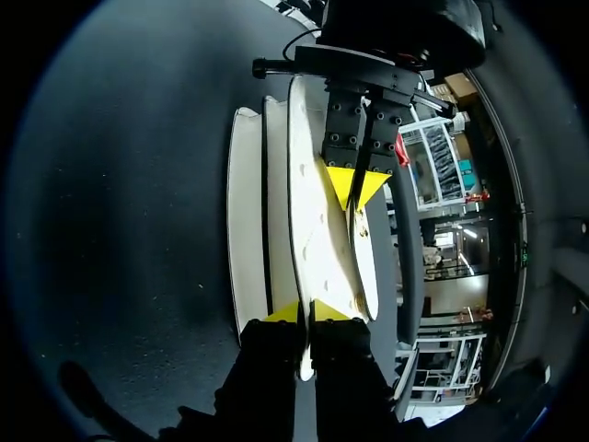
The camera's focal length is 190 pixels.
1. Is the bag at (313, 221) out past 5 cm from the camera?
yes
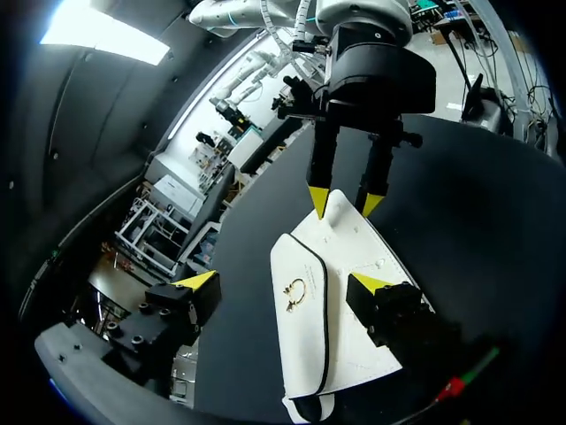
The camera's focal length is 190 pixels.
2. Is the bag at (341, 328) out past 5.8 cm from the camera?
yes
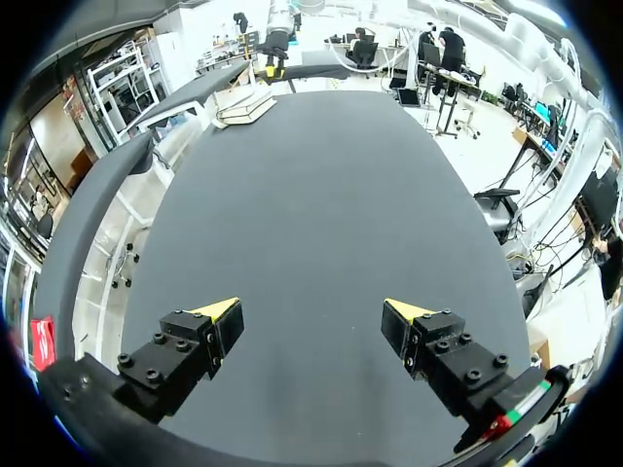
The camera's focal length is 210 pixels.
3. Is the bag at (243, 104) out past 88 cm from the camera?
no
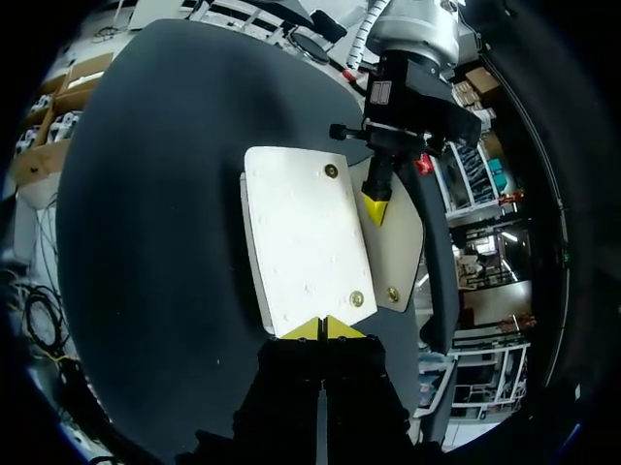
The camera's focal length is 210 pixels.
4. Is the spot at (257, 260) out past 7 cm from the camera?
yes
